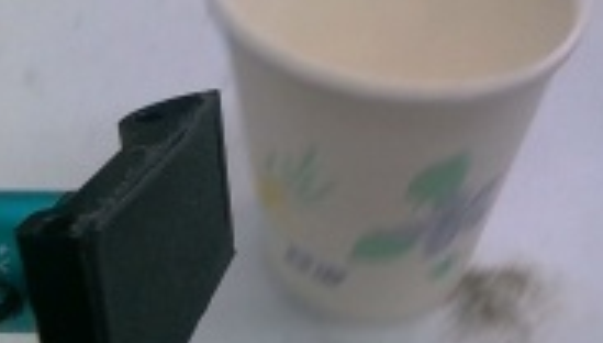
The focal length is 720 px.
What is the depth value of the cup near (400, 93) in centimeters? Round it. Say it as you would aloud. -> eleven centimetres
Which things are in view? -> A paper cup, a black angular part, a teal item, a dark smudge and a pale surface.
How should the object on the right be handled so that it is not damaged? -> It should be grasped gently around its sides, as its thin wall could be crushed.
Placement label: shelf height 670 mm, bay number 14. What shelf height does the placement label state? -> The label states a shelf height of 670 mm.
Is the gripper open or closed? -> This cannot be determined, as the photo does not show both jaws clearly.
